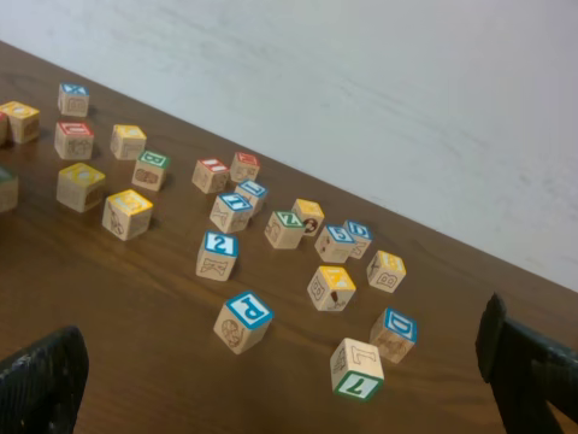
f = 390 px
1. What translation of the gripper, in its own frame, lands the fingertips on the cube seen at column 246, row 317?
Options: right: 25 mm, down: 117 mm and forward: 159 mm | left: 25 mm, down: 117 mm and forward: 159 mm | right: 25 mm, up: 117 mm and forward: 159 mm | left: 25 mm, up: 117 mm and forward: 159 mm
left: 25 mm, down: 117 mm and forward: 159 mm
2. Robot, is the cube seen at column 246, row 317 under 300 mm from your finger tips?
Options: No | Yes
Yes
